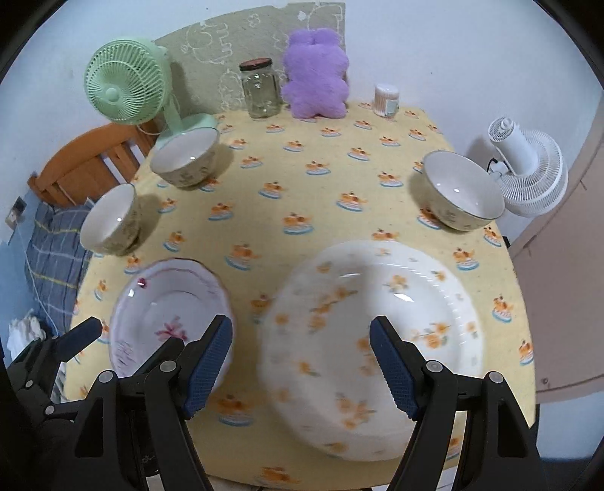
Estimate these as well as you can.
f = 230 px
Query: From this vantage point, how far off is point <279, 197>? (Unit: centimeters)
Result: roughly 32.5 centimeters
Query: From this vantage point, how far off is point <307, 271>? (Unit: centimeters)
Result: roughly 21.7 centimeters
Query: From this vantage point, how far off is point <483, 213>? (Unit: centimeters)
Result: roughly 24.4 centimeters
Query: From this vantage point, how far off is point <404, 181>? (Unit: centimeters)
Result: roughly 32.5 centimeters
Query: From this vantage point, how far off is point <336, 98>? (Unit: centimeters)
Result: roughly 39.2 centimeters
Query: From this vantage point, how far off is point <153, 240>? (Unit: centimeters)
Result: roughly 31.1 centimeters
